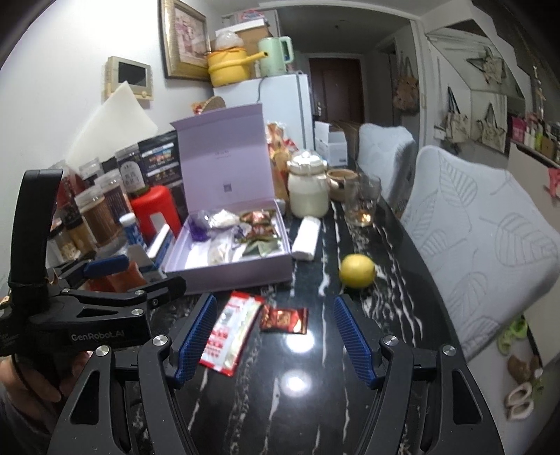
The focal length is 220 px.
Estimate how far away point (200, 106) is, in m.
0.81
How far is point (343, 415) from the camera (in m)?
0.17
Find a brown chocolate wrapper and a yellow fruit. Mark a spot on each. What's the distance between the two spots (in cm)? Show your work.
Brown chocolate wrapper: pixel (277, 320), depth ~ 29.4 cm
Yellow fruit: pixel (356, 274), depth ~ 30.7 cm
Gap across the image ~ 13.6 cm
Depth gap = 30.7 - 29.4 = 1.3 cm
Total distance = sqrt(gap across the image**2 + depth gap**2) = sqrt(13.6**2 + 1.3**2) = 13.7 cm
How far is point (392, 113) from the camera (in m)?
2.38
